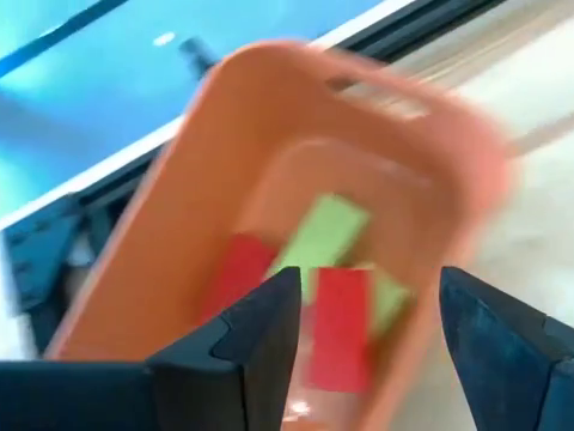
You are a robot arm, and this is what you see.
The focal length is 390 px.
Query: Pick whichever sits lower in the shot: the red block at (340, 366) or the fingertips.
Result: the red block at (340, 366)
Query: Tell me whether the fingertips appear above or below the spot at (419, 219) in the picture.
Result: below
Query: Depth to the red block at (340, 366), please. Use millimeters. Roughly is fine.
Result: 189
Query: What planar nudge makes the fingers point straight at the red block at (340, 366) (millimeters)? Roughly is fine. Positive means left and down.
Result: +10, +77
